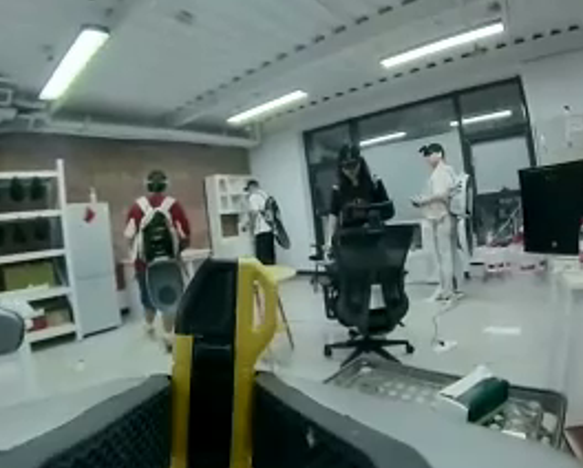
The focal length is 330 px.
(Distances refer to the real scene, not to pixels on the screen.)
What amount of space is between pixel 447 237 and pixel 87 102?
4485 mm

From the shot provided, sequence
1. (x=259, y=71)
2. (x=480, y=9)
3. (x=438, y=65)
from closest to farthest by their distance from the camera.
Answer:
(x=480, y=9), (x=259, y=71), (x=438, y=65)

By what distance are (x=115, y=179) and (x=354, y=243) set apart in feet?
11.08

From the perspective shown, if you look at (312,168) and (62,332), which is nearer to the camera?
(62,332)

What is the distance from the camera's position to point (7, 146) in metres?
2.80

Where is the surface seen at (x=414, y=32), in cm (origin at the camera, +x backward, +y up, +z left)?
(-329.7, 213.8, -141.7)

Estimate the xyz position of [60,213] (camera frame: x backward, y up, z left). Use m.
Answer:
(-2.902, 0.198, 2.370)

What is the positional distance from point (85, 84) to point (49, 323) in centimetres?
270.2

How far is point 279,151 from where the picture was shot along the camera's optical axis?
5.90 m

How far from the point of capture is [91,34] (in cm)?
170.9

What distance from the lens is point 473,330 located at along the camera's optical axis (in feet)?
8.86

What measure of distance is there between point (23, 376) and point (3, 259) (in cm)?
201.0

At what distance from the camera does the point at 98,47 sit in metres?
1.88

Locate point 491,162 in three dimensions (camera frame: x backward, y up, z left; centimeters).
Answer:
(-433.4, 91.8, -273.2)

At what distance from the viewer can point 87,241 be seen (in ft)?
10.42

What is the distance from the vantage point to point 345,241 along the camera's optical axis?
211.7 centimetres

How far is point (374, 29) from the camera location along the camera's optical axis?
2.90 meters

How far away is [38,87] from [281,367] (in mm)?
3673

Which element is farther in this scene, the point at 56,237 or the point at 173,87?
the point at 173,87

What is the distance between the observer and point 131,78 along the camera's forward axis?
3165 mm

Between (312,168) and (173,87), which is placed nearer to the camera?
(173,87)

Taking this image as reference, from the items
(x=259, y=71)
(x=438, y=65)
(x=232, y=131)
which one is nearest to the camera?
(x=259, y=71)

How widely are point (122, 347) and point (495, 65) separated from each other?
5555mm
